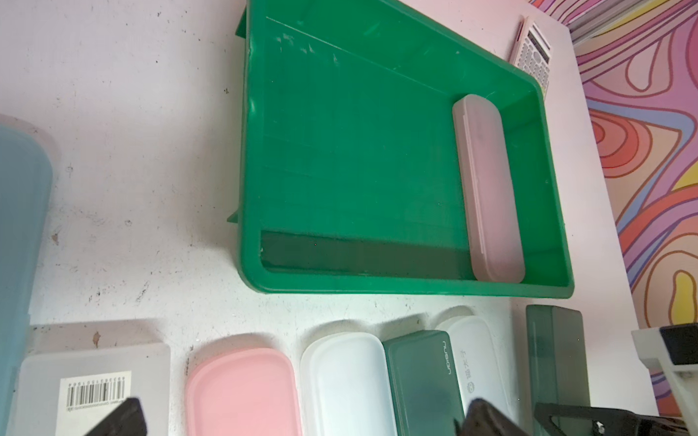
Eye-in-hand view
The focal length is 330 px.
Taking depth into account, the point at column 197, row 124 and the point at column 459, row 218 are 29.2 cm apart.
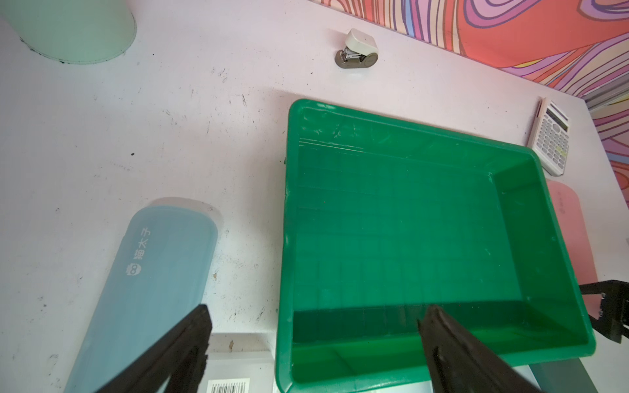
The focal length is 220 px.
Taking depth into account, the point at column 389, row 101 and the point at column 458, row 211 are 19.0 cm apart.
